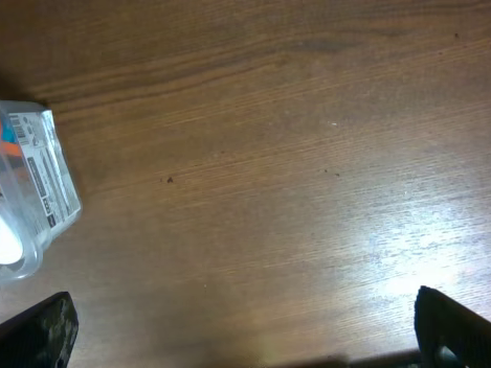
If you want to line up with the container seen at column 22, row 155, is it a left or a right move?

left

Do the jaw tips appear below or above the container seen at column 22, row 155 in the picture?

below

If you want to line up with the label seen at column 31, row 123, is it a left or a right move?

left

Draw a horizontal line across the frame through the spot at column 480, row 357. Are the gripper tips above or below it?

above

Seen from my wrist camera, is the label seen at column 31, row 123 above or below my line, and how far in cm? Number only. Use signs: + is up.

0.6

